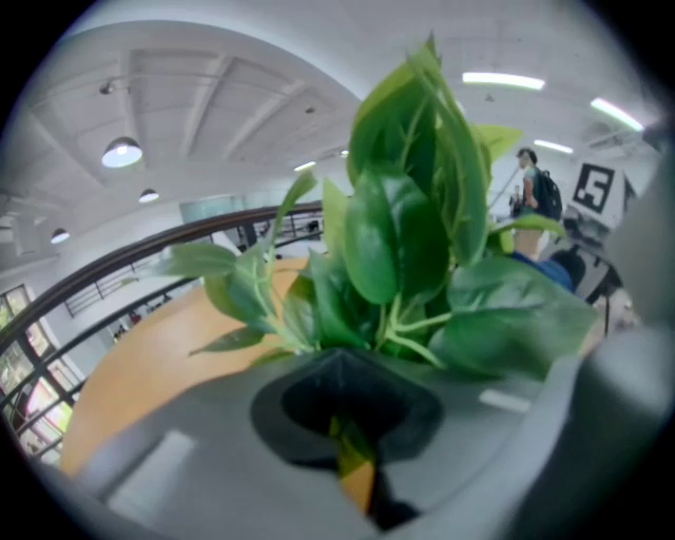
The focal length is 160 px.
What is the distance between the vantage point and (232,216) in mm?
672

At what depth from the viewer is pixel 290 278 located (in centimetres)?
48.6

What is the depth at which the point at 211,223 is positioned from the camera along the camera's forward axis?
1.919 ft

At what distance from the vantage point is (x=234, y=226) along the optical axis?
2.234 feet

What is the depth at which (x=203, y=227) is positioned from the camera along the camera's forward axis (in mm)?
554

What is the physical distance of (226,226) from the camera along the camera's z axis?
2.120ft

